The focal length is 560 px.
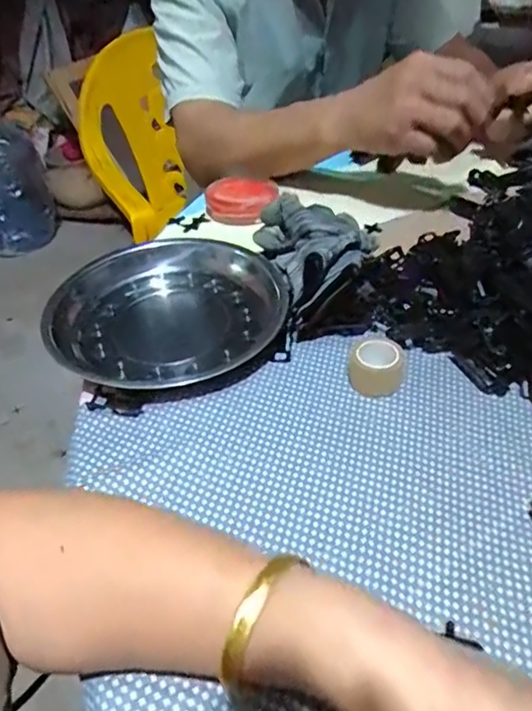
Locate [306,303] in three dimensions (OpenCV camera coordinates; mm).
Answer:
(30, -39, 417)

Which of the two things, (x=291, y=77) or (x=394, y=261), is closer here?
(x=394, y=261)

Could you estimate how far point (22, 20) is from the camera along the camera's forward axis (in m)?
2.048

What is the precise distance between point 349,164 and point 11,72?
2231mm

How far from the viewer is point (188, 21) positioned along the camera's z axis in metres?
0.720

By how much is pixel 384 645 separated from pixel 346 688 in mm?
18

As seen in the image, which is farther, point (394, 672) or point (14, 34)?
point (14, 34)

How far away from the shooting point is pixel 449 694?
173 millimetres

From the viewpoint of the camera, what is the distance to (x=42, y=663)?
0.246 meters

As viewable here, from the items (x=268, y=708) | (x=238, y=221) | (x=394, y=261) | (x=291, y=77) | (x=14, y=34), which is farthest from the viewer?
(x=14, y=34)

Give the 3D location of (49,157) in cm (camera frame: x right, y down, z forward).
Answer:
(-98.2, -89.3, 254.0)

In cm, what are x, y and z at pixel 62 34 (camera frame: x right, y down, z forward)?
(-82.1, -129.2, 225.9)

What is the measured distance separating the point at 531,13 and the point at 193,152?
5.711 ft

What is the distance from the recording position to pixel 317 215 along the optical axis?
46.6cm

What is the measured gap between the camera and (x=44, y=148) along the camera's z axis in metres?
2.462

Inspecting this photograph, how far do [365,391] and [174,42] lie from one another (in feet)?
1.918

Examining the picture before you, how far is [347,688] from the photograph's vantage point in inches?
7.25

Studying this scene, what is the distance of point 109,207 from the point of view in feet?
7.677

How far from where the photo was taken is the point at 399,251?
1.688ft

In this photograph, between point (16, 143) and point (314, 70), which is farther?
point (16, 143)

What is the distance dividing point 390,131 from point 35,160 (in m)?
2.121

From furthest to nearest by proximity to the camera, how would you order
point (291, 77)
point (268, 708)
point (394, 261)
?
1. point (291, 77)
2. point (394, 261)
3. point (268, 708)

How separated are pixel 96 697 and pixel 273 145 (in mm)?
542
